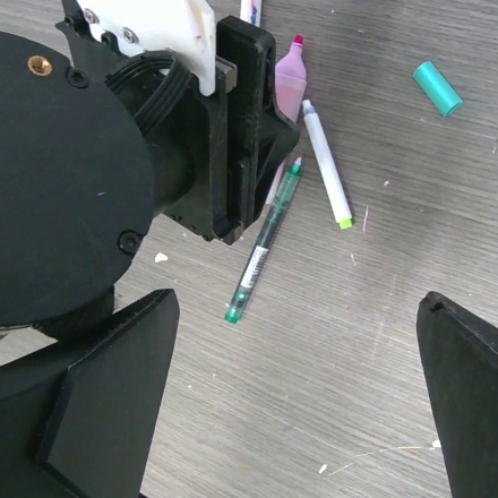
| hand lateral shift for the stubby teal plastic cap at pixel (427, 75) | right by 72 millimeters |
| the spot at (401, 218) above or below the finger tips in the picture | above |
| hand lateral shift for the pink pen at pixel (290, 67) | left by 4 millimeters |
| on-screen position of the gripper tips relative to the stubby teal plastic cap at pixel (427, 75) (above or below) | below |
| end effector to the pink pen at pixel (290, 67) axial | 186 millimeters |
